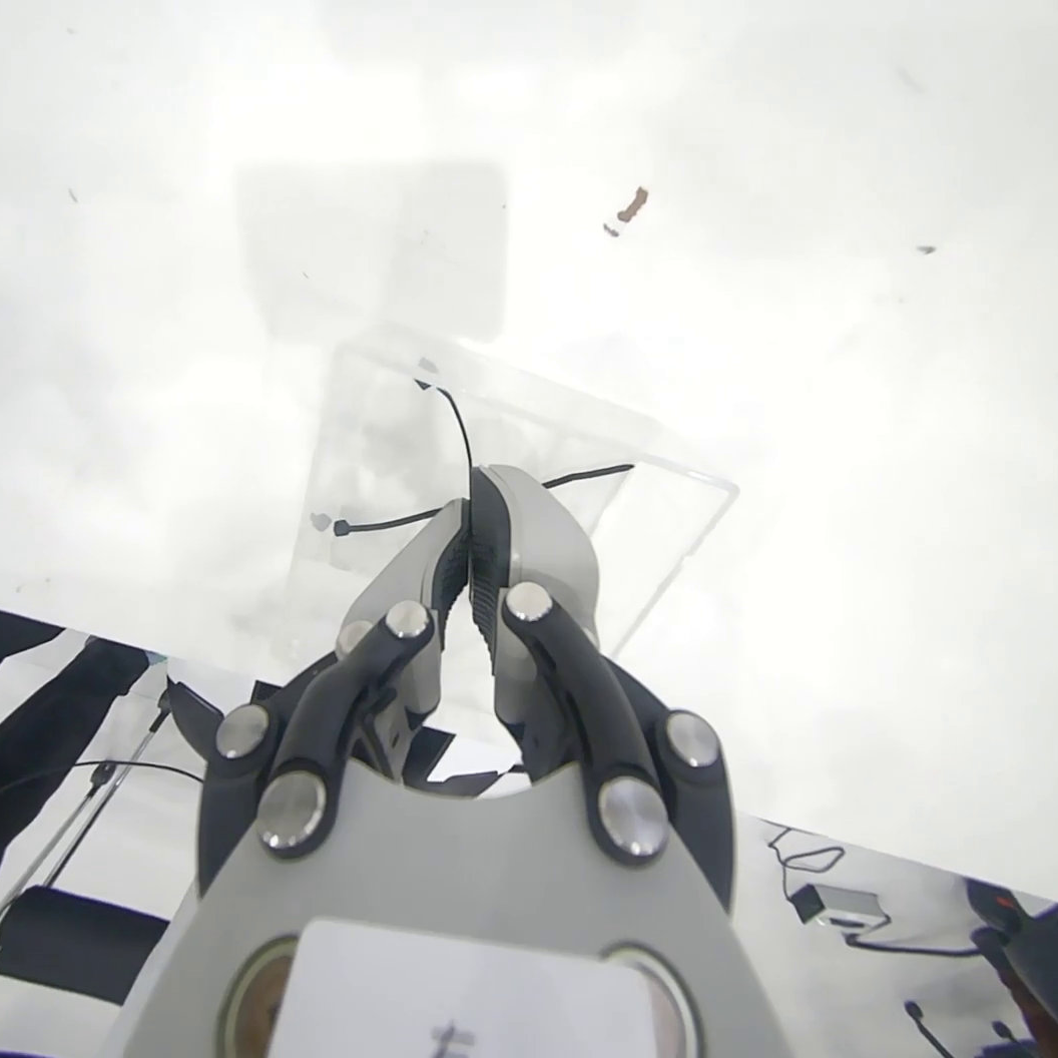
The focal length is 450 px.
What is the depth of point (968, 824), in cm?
22.9
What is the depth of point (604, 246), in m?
0.114
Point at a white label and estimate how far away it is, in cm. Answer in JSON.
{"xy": [368, 990], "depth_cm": 4.5}
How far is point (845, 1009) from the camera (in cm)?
205.1
